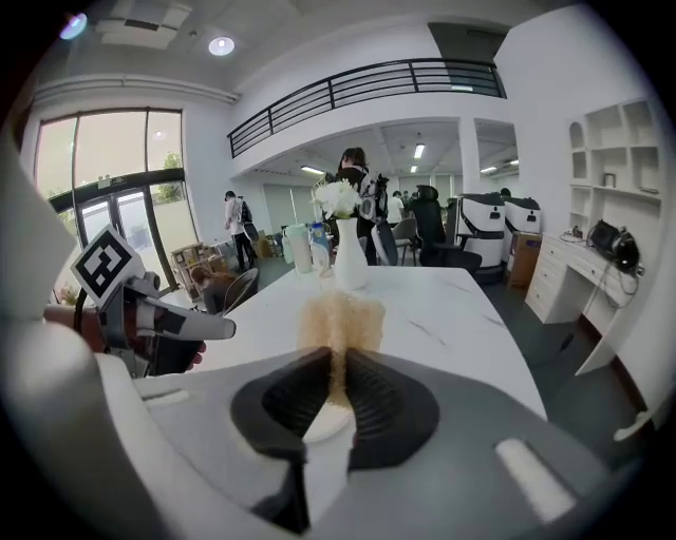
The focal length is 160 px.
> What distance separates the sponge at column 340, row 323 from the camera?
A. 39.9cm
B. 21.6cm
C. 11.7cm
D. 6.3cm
C
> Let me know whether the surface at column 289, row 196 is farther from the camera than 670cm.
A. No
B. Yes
A
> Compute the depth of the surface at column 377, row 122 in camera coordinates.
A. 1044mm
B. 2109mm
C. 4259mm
B
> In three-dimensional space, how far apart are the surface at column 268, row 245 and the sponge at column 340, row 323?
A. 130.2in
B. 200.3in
B
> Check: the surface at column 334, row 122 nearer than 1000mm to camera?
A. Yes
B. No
B
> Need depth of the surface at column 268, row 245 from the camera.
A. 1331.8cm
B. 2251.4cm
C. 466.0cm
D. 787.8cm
C
